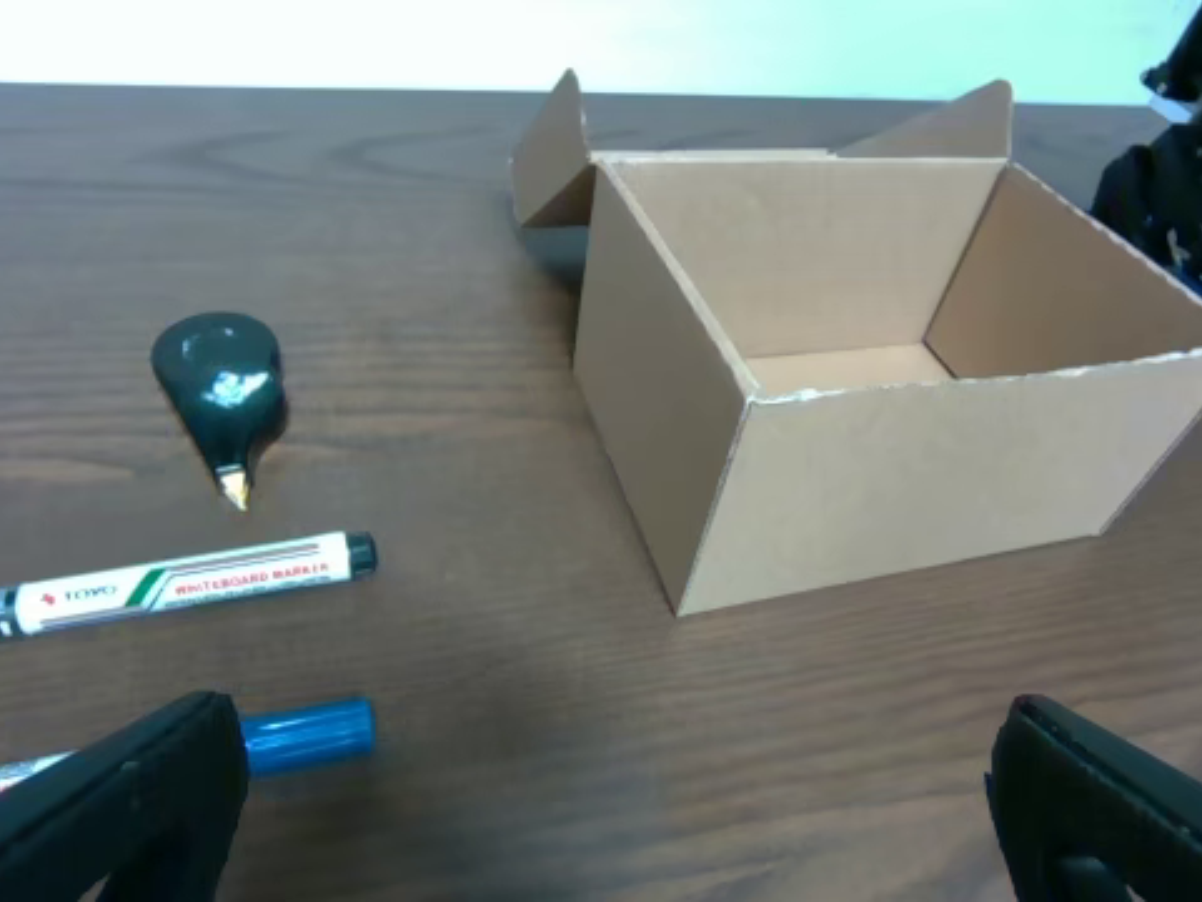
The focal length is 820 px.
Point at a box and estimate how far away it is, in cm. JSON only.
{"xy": [992, 399], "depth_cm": 24.1}
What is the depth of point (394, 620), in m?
0.261
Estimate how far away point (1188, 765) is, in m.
0.263
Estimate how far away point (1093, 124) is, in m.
0.712
